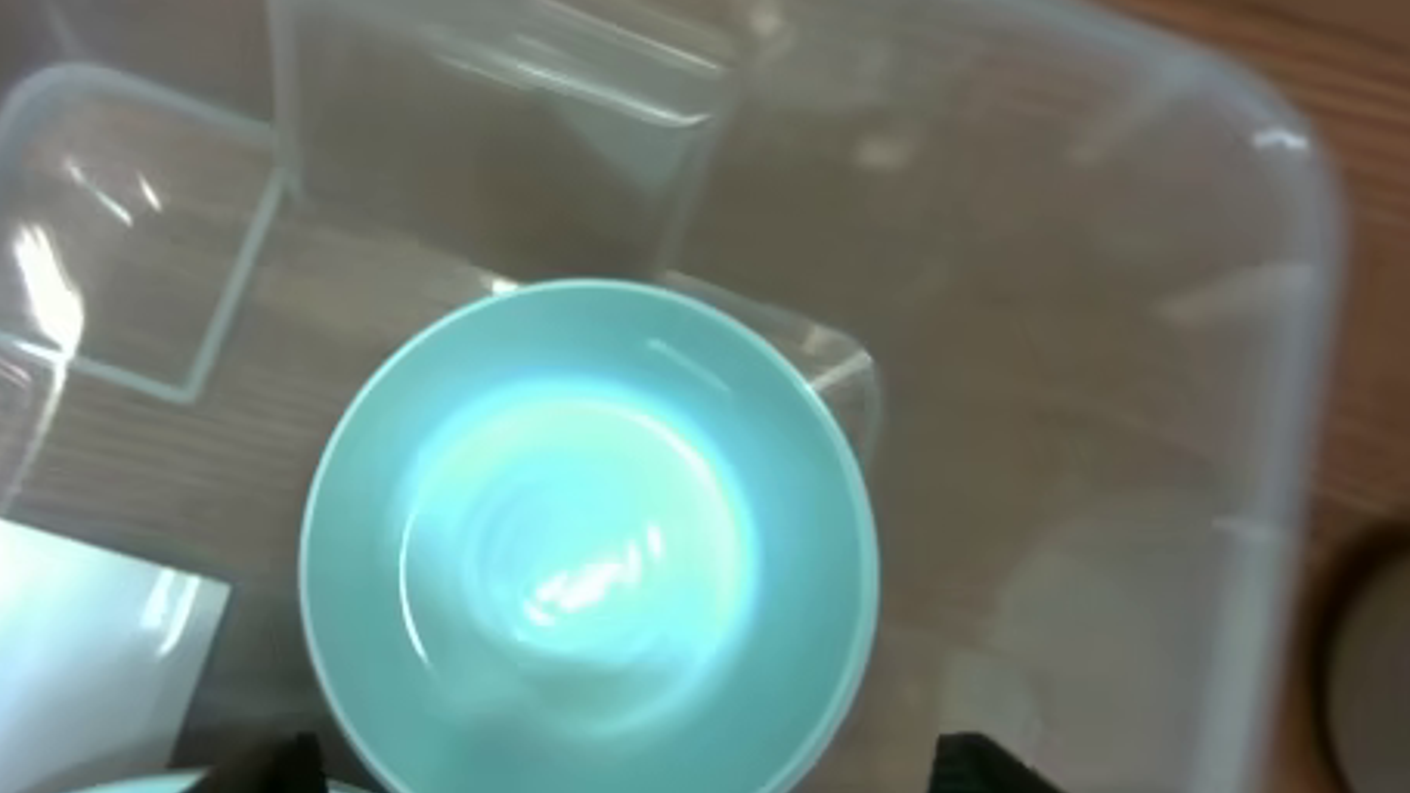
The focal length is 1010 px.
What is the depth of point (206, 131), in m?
0.267
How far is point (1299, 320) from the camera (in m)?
0.315
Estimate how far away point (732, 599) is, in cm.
24.3
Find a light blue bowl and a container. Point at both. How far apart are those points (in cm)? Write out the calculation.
Light blue bowl: pixel (593, 546), depth ~ 24.6 cm
Container: pixel (103, 137), depth ~ 26.3 cm
Difference across the image ~ 16.7 cm
Depth difference = 26.3 - 24.6 = 1.7 cm
Straight-line distance = sqrt(difference across the image**2 + depth difference**2) = sqrt(16.7**2 + 1.7**2) = 16.8 cm
